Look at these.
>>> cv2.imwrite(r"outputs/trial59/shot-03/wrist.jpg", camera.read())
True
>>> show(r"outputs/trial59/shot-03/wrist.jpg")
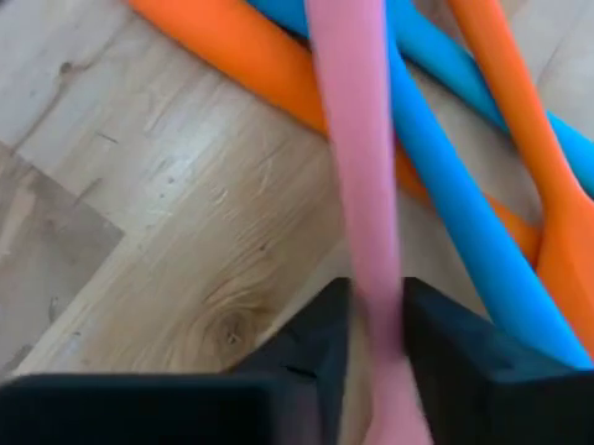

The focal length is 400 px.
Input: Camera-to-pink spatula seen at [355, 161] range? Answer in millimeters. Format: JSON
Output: {"answer_mm": 96}
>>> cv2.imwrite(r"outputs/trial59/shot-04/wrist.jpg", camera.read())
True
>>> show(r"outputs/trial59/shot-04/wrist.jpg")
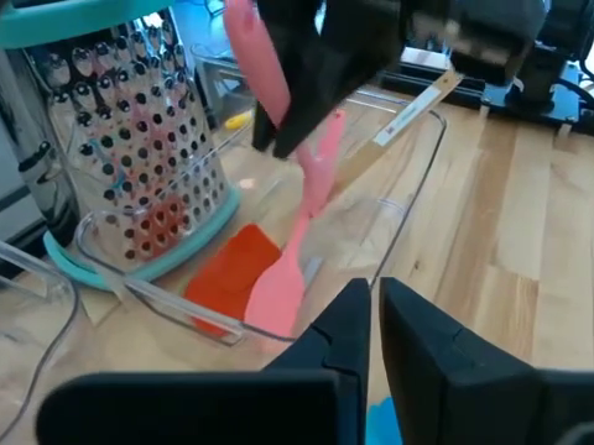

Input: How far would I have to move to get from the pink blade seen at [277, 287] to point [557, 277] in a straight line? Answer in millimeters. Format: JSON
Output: {"answer_mm": 242}
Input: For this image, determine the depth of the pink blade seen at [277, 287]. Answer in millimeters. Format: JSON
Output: {"answer_mm": 293}
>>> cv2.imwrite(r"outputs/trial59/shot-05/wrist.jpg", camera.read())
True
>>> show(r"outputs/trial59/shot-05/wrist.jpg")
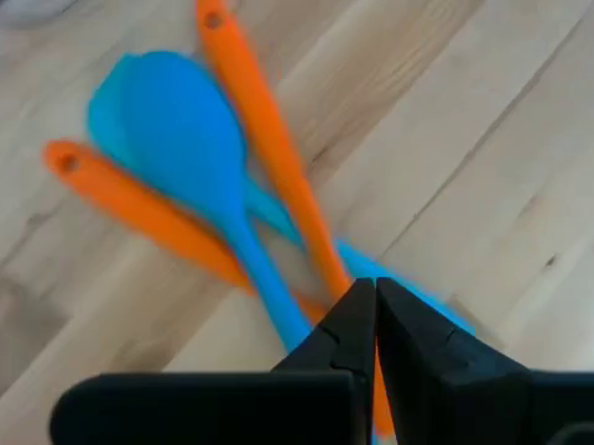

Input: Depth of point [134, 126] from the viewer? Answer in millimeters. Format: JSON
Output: {"answer_mm": 167}
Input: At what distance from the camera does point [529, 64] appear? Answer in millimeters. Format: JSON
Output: {"answer_mm": 186}
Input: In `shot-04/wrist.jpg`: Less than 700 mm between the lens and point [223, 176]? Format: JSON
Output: {"answer": true}
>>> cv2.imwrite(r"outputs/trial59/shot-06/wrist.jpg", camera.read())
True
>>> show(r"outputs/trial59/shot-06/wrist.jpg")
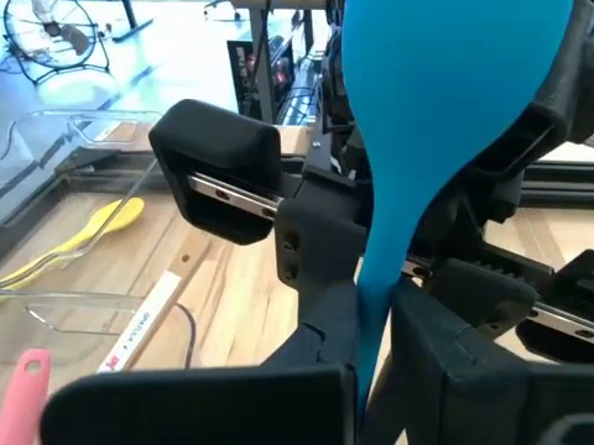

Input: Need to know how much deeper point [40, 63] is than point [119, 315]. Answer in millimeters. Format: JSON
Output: {"answer_mm": 2855}
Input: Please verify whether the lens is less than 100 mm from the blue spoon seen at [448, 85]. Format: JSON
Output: {"answer": true}
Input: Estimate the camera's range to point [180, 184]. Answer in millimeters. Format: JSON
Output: {"answer_mm": 160}
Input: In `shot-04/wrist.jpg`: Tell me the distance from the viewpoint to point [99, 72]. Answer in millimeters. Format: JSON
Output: {"answer_mm": 250}
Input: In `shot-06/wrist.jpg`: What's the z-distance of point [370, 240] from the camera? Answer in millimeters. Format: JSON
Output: {"answer_mm": 96}
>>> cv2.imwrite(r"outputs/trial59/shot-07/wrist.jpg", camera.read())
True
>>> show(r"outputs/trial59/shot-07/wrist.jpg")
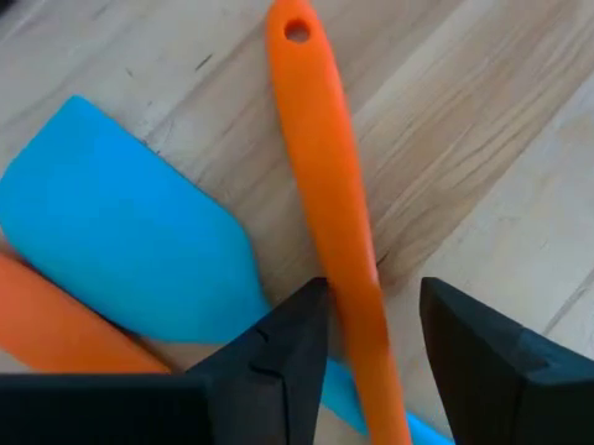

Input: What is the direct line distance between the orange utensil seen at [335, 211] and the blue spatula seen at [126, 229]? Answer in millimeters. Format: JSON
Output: {"answer_mm": 46}
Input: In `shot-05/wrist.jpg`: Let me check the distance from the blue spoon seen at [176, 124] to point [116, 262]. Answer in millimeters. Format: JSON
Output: {"answer_mm": 63}
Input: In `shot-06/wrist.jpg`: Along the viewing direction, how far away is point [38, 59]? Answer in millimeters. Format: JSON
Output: {"answer_mm": 3215}
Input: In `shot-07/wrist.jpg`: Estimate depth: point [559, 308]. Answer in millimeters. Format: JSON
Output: {"answer_mm": 105}
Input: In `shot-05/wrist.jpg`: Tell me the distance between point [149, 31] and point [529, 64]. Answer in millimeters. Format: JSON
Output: {"answer_mm": 174}
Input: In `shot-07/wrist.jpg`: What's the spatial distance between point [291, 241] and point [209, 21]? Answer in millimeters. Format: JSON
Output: {"answer_mm": 54}
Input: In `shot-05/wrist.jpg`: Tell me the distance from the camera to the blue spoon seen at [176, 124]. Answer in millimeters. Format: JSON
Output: {"answer_mm": 168}
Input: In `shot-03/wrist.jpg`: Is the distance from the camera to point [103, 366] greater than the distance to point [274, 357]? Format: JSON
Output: {"answer": true}
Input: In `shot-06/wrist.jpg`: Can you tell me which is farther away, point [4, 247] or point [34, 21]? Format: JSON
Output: {"answer": "point [34, 21]"}
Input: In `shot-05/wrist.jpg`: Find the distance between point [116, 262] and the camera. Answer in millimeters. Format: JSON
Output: {"answer_mm": 175}
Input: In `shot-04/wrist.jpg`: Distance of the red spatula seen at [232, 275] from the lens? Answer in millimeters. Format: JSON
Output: {"answer_mm": 315}
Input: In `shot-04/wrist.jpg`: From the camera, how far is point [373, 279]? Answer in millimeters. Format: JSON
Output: {"answer_mm": 333}
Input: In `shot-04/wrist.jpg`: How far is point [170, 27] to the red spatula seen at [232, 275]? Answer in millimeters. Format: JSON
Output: {"answer_mm": 178}
